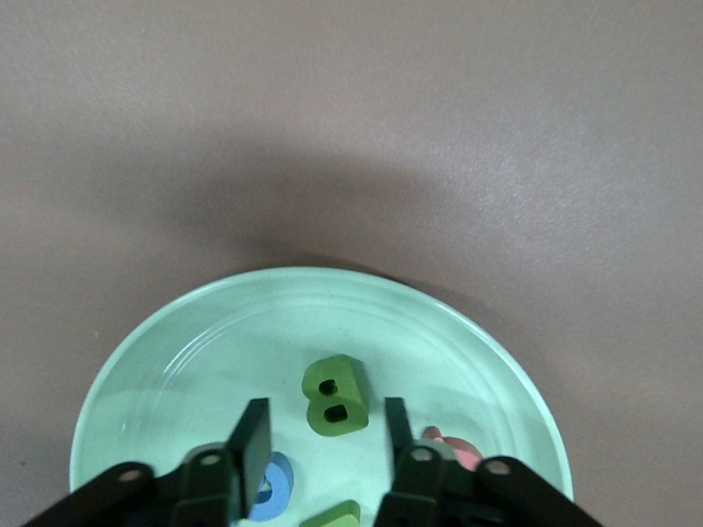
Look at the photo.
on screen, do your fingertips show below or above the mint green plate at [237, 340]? The fingertips appear below the mint green plate at [237, 340] in the 2D image.
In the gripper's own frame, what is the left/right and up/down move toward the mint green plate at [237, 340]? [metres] Move 0.04 m left and 0.03 m up.
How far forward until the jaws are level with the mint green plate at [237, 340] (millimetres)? I'd say 16 mm.
